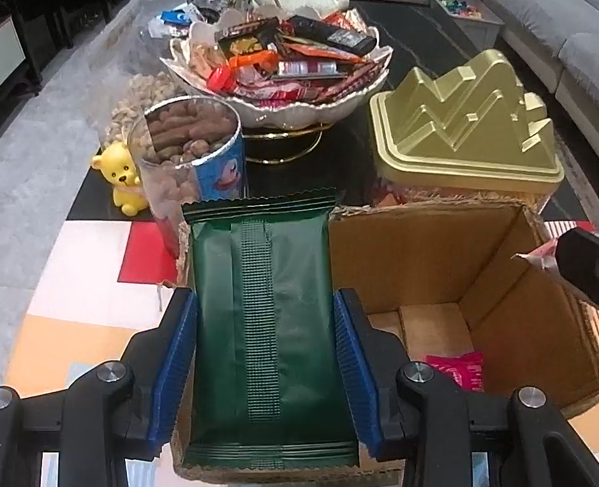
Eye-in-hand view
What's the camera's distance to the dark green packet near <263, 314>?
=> Depth: 121 mm.
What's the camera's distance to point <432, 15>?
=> Depth: 827 mm.
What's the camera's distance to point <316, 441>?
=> Depth: 111 mm.
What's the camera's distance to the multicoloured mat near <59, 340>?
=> Depth: 329 mm.
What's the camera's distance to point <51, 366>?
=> Depth: 312 mm.
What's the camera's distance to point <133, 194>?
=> Depth: 412 mm.
